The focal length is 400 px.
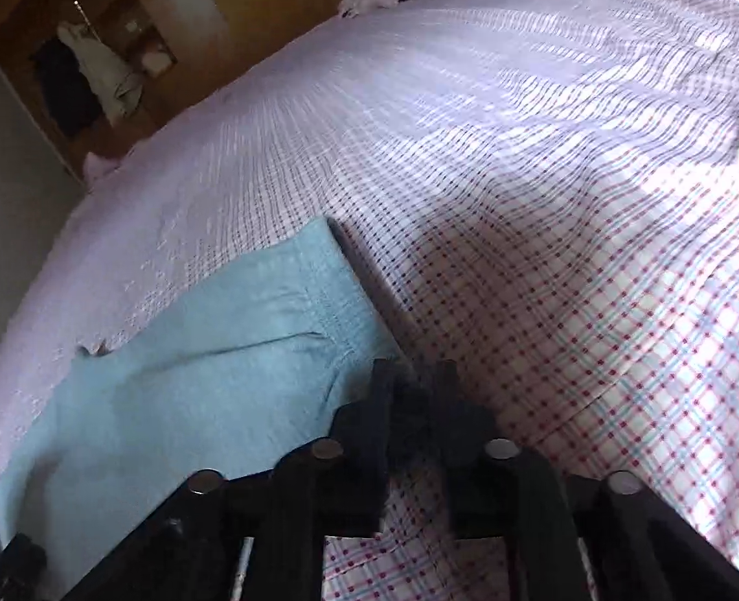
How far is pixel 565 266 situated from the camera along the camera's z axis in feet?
0.546

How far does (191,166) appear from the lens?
676 mm

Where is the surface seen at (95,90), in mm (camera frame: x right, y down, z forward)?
(-2124, -1484, 2170)

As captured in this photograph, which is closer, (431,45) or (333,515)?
(333,515)

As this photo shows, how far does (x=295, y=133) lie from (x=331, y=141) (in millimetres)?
107

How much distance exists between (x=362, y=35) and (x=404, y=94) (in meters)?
0.485

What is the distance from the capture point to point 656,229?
0.488 feet

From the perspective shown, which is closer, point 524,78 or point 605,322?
point 605,322

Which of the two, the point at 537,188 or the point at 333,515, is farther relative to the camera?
the point at 537,188

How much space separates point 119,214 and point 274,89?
495mm

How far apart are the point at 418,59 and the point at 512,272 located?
380 mm

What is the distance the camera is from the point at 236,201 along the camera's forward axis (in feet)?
1.375

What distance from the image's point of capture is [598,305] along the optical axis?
5.77 inches

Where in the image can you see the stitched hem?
(344, 314)

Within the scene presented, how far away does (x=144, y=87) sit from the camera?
2.369 meters

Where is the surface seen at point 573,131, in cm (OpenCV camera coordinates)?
(12.8, -10.7, 21.4)

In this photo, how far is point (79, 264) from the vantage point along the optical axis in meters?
0.817

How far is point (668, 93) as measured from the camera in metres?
0.187
